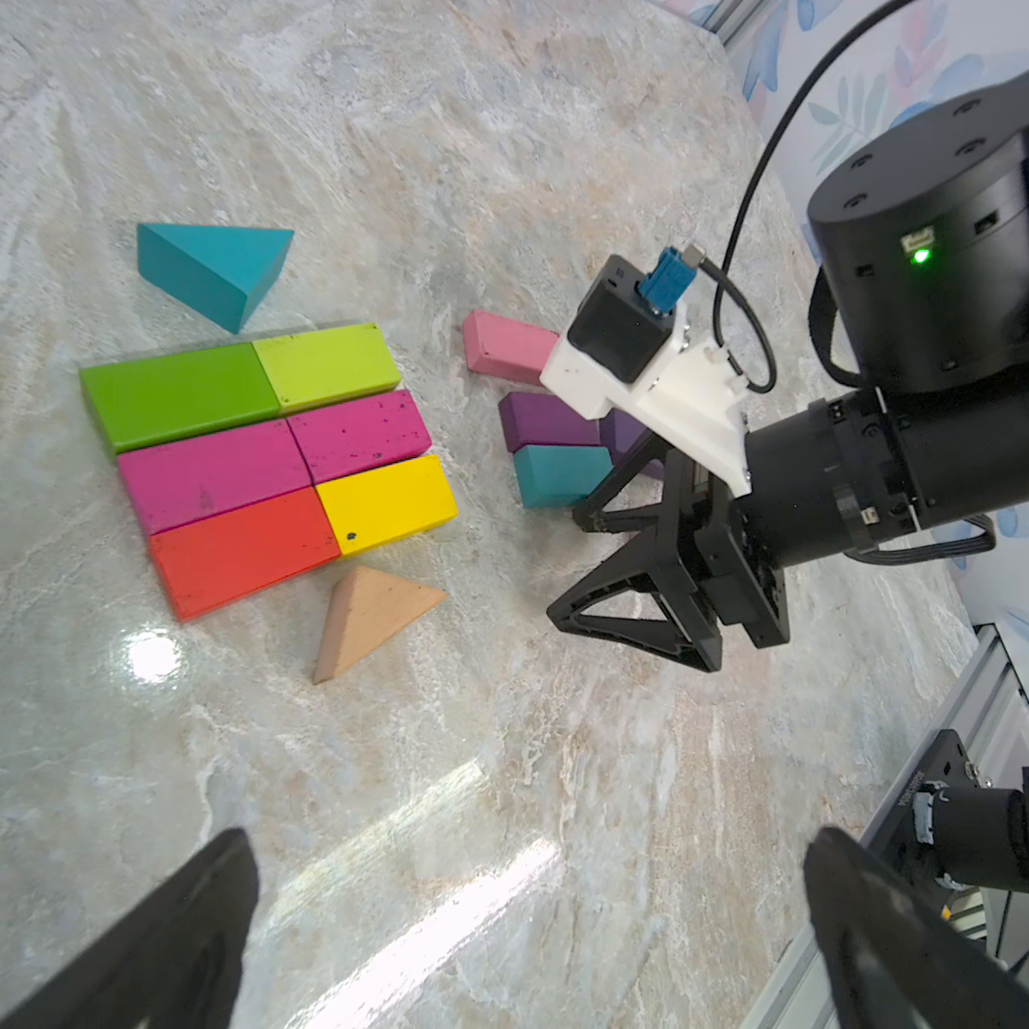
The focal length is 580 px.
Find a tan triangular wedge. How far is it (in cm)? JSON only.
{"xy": [370, 614], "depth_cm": 22.1}
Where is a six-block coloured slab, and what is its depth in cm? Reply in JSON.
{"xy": [268, 445], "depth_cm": 23.0}
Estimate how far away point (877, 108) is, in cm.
61.0
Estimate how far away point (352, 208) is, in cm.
30.4
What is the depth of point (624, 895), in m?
0.284
